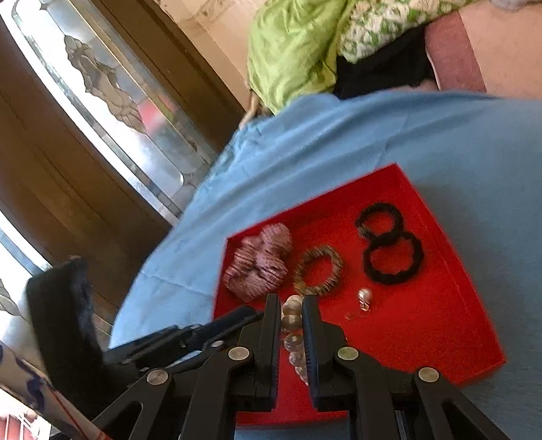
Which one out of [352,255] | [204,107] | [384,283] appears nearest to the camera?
[384,283]

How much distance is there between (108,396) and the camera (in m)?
0.09

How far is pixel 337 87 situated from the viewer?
1.791 feet

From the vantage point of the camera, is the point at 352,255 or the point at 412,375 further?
the point at 352,255

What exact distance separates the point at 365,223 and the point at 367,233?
2.3cm

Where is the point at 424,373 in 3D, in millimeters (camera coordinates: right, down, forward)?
(46, 46, 59)

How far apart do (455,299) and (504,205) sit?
0.12 metres

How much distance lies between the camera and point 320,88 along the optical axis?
547 mm

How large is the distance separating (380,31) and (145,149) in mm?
857

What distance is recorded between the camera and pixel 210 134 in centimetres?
105.2

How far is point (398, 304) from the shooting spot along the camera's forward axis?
19.0cm

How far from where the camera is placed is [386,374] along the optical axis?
0.213ft

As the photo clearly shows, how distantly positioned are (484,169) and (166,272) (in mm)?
513

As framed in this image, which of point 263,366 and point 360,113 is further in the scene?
point 360,113

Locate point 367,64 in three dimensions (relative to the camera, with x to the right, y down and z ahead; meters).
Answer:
(0.204, -0.344, 0.474)

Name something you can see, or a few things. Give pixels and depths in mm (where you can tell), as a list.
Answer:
- tray [455, 344]: 137 mm
- glass-panelled door [91, 81]

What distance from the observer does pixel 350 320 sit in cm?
20.5

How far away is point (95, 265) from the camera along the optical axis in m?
0.78
